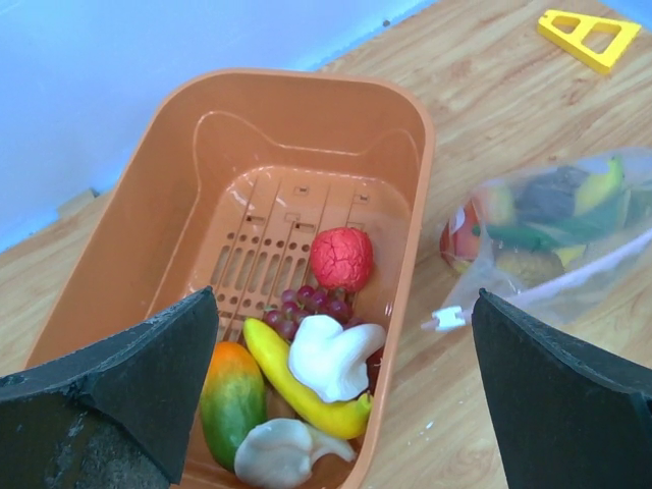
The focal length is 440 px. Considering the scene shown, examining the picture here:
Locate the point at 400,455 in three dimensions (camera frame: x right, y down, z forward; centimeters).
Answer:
(7.2, 20.3, 41.6)

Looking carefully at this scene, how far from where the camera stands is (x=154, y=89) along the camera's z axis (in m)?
0.587

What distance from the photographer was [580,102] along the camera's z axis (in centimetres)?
56.5

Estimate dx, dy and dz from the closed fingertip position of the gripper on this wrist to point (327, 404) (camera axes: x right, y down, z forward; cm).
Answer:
(-0.5, 11.9, 22.7)

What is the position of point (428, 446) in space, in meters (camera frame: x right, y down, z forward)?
(0.098, 0.195, 0.415)

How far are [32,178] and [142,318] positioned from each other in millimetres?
282

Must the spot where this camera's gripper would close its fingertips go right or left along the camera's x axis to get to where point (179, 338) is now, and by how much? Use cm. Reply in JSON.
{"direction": "left", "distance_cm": 4.4}

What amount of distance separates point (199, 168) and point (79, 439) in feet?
1.524

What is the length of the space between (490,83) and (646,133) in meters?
0.207

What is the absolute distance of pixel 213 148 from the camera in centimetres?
51.3

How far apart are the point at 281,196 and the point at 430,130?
0.751 feet

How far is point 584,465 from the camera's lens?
3.04 inches

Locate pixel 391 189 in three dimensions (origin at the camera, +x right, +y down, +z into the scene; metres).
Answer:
(0.078, -0.065, 0.522)

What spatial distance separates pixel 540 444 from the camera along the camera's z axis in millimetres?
95

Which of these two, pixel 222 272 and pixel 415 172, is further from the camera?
pixel 222 272

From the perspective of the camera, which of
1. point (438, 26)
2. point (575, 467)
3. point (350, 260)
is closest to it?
point (575, 467)

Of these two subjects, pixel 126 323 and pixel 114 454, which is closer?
pixel 114 454

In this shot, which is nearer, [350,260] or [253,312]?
[350,260]

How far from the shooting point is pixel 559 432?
8.6cm

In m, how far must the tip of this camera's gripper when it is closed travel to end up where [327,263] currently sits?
0.289

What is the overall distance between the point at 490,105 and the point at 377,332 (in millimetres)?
370

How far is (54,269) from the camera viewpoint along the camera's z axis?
58.6cm

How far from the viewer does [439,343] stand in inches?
18.01

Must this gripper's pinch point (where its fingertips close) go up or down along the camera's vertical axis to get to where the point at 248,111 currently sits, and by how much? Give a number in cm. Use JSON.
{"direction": "up", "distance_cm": 16.5}

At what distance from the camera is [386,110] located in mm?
425

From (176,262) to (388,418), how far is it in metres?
0.281

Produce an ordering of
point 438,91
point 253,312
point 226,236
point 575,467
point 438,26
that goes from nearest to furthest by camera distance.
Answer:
point 575,467
point 253,312
point 226,236
point 438,91
point 438,26
